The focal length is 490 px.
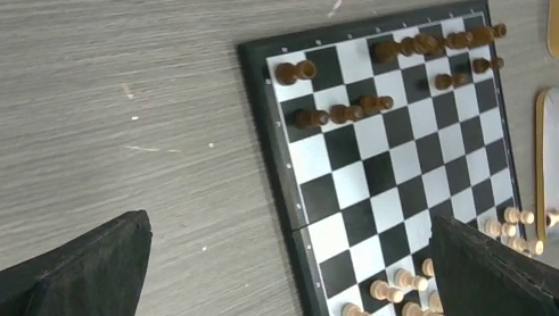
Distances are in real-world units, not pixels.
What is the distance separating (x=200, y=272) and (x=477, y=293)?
0.264m

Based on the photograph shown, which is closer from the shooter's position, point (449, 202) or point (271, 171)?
point (271, 171)

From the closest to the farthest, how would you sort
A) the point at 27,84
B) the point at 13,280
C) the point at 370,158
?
the point at 13,280
the point at 27,84
the point at 370,158

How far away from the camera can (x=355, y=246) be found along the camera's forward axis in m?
0.400

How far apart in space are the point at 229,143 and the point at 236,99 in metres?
0.033

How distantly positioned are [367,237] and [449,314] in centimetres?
28.0

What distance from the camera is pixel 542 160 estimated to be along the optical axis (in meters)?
0.551

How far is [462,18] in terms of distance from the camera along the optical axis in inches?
18.28

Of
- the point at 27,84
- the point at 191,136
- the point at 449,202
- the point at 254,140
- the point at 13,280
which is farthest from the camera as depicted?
the point at 449,202

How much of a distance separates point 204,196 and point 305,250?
0.292 feet

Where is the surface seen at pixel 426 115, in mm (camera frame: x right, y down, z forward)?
(133, -38, 440)

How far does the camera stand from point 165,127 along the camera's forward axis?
33.5 cm

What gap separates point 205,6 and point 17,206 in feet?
0.585

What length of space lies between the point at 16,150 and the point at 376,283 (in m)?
0.283

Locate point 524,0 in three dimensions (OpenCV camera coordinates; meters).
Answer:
(0.276, -0.178, 0.543)

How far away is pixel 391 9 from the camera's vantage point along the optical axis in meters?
0.438

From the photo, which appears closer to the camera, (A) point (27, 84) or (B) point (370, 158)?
(A) point (27, 84)

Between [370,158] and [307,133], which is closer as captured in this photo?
[307,133]

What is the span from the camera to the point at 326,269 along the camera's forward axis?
0.385m

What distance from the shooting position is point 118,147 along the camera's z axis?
320mm

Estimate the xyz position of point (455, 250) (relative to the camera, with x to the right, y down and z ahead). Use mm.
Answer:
(45, 24, 124)

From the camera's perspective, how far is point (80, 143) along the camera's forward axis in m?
0.307

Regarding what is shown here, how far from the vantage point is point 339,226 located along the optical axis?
0.391m
